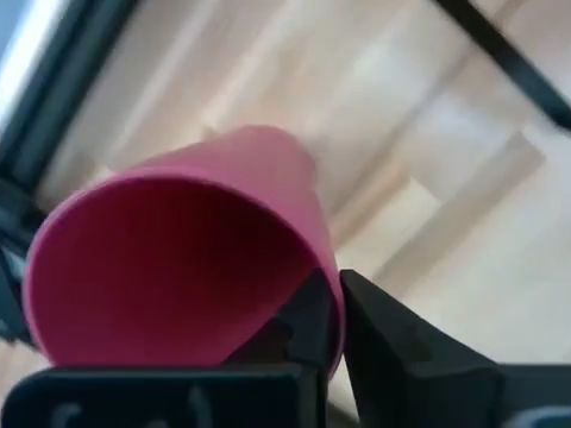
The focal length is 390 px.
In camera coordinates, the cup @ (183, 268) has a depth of 6 inches.
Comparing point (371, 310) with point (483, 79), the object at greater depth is point (483, 79).
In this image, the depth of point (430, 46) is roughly 7 inches.
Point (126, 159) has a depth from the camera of 9 inches.
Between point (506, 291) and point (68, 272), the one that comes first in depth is point (68, 272).
